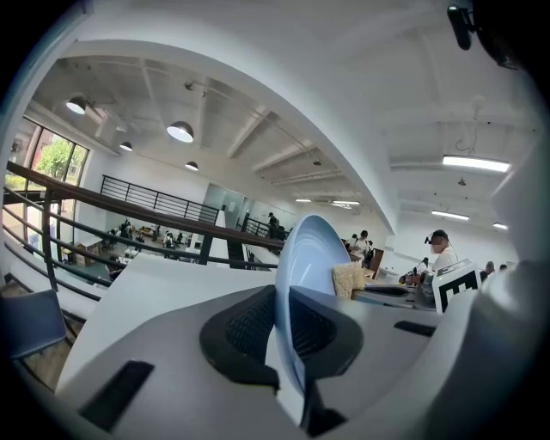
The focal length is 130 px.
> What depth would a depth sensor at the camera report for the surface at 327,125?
1189 mm
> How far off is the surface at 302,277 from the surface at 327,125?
1647 mm
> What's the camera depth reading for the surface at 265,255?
4453 mm
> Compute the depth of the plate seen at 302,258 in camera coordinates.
157 mm
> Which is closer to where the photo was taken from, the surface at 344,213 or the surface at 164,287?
The surface at 164,287
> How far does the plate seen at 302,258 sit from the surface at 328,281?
75 mm
